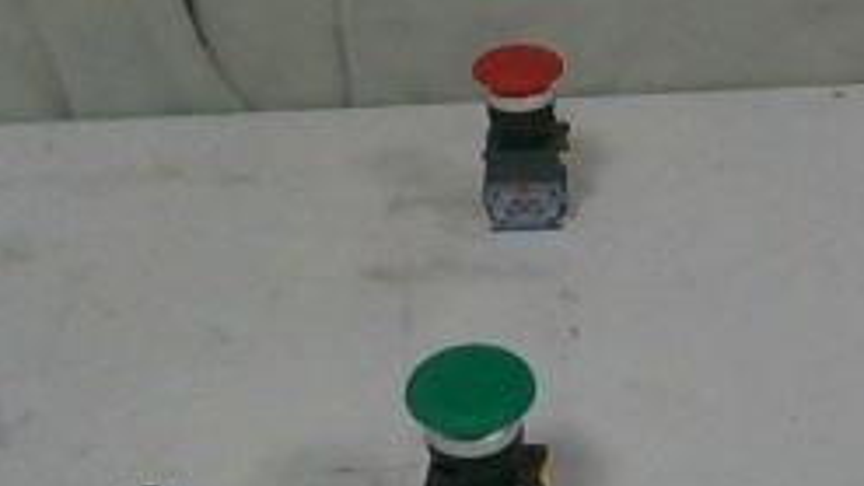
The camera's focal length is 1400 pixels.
Regarding the picture, is the green button at pixel x=470, y=389 down or up from the red button at pixel x=519, y=68? Return JSON.

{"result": "down"}

Is the green button at pixel x=470, y=389 narrower than 5 centimeters or not? Return JSON.

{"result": true}

